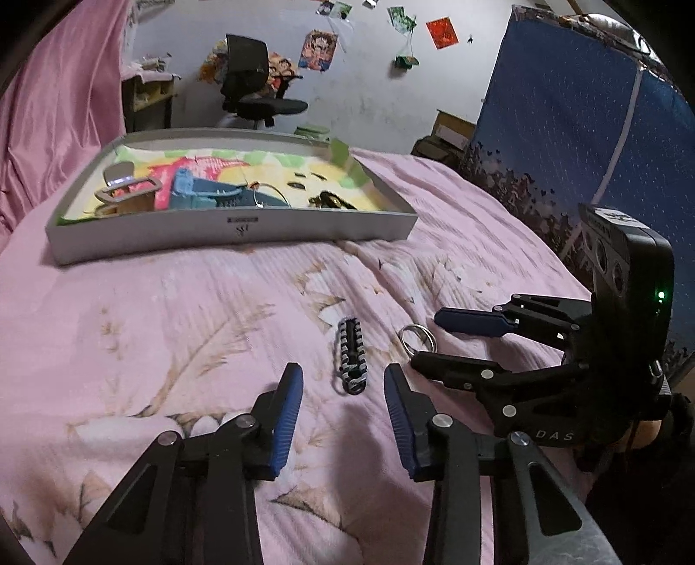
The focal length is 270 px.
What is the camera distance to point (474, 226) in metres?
0.37

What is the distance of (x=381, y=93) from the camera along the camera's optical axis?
175.5 centimetres

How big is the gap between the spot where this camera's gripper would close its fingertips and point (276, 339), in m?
0.04

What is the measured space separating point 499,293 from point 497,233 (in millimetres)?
199

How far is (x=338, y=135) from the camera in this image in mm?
1950

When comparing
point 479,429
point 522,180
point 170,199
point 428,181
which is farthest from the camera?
point 522,180

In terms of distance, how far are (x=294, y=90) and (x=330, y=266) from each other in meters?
2.08

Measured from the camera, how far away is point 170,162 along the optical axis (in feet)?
0.82

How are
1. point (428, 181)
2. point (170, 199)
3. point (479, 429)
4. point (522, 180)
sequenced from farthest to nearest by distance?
point (522, 180), point (428, 181), point (170, 199), point (479, 429)

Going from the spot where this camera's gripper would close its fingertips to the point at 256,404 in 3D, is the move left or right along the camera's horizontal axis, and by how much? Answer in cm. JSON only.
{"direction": "left", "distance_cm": 3.0}

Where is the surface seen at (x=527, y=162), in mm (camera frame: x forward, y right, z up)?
(862, 826, 627)

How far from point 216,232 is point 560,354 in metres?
0.32

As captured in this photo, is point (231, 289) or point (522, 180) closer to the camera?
point (231, 289)

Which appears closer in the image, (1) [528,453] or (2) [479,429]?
(1) [528,453]

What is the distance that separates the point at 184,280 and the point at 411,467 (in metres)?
0.15

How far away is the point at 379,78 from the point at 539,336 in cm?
241.6

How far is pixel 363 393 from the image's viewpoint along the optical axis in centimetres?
13.1

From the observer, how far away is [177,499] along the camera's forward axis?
0.04 meters

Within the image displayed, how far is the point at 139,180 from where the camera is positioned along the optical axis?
0.16 meters

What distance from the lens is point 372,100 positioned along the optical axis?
1784 millimetres

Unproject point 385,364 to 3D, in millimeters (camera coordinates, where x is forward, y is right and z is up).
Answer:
(148, 24, -35)

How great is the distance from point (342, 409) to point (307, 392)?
0.061ft

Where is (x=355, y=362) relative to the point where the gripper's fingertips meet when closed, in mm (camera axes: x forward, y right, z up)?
(13, 7, 2)

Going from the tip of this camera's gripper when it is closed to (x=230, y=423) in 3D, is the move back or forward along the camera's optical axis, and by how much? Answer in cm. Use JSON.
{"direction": "back", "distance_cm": 5.8}

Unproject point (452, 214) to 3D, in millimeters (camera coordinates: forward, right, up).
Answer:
(378, 170, 139)

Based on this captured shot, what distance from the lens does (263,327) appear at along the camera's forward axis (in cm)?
13.9

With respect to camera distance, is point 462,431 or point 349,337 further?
point 349,337
